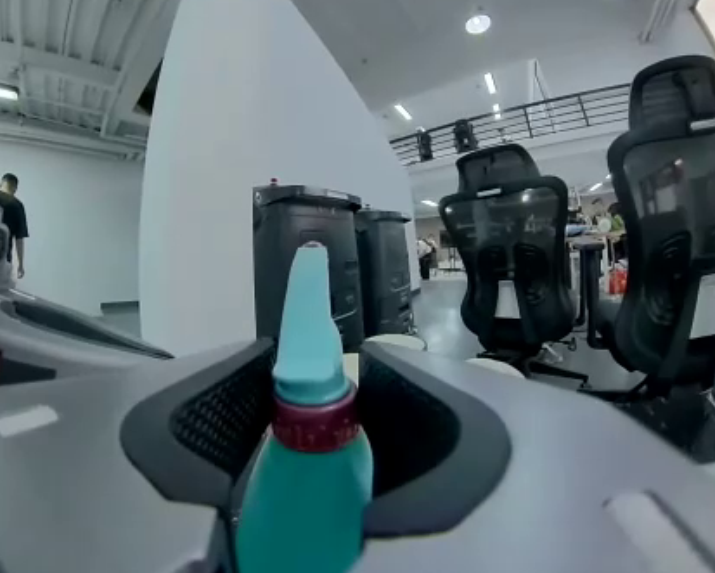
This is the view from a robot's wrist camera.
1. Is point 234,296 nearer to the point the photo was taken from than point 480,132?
yes
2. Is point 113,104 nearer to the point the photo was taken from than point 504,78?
yes
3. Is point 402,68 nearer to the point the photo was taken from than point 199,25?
no
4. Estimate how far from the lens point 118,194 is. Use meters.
2.7 m
